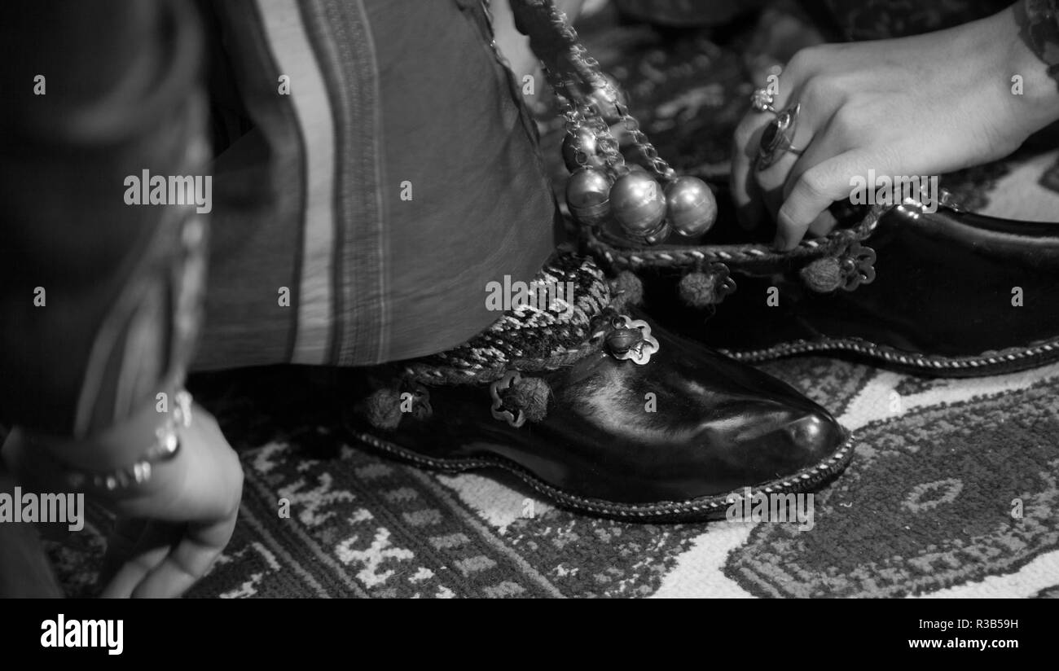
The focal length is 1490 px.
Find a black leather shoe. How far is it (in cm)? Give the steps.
Location: (611, 423)
Opposite edges: (357, 410), (848, 444)
Span in the image = √((848 − 357)² + (444 − 410)²) = 492 px
Physical span ≈ 23.1 cm
Depth = focal length × physical span / span in the image = 1490 × 23.1 / 492 = 70.0 cm
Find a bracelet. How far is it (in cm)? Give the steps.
Location: (147, 459)
Opposite edges: (73, 488), (191, 416)
Span in the image = √((191 − 73)² + (488 − 416)²) = 138 px
Physical span ≈ 5.2 cm
Depth = focal length × physical span / span in the image = 1490 × 5.2 / 138 = 56.1 cm
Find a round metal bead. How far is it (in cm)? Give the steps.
Location: (639, 205)
Opposite edges: (627, 173), (650, 241)
Span in the image = √((650 − 627)² + (241 − 173)²) = 72 px
Physical span ≈ 3.3 cm
Depth = focal length × physical span / span in the image = 1490 × 3.3 / 72 = 68.3 cm
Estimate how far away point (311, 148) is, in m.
0.603
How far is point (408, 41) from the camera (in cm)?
61.8
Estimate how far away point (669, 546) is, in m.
0.691
